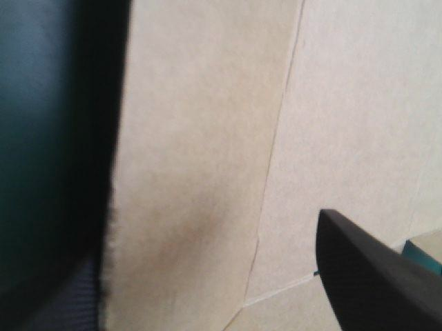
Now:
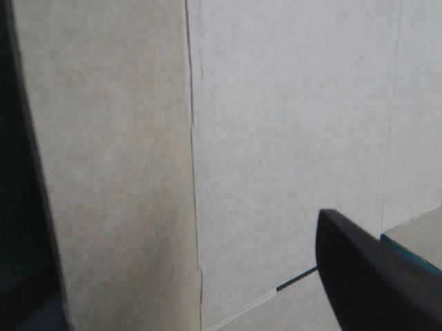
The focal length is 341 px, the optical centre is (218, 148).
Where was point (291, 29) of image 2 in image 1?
[380, 22]
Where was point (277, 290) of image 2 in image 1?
[314, 275]
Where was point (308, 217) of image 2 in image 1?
[353, 209]
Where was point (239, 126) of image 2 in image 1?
[318, 106]
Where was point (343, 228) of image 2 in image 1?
on the gripper
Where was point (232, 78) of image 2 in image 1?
[323, 57]
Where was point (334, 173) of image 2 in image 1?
[383, 171]
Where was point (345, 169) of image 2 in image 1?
[392, 170]
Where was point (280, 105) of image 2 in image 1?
[355, 94]
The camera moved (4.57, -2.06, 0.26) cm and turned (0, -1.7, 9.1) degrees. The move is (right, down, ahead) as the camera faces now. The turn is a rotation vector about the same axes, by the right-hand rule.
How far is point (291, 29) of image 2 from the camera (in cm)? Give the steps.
Match in image 1: (380, 22)
Lens distortion: small
Without the rotation = (380, 22) rotated by (0, 1.7, -9.1) degrees = (370, -5)
Parallax in x = 370 - 291 = 79 px
Pixels from centre = 370 - 218 = 152 px
Depth = (focal length * move right - pixels from centre * move ahead) / parallax = (341 * 4.57 - 152 * 0.26) / 79 = (1558.37 - 39.52) / 79 = 1518.85 / 79 = 19.2 cm
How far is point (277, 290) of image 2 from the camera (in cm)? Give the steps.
Match in image 1: (314, 275)
Lens distortion: small
Without the rotation = (314, 275) rotated by (0, 1.7, -9.1) degrees = (344, 258)
Parallax in x = 344 - 277 = 67 px
Pixels from centre = 344 - 218 = 126 px
Depth = (focal length * move right - pixels from centre * move ahead) / parallax = (341 * 4.57 - 126 * 0.26) / 67 = (1558.37 - 32.76) / 67 = 1525.61 / 67 = 22.8 cm
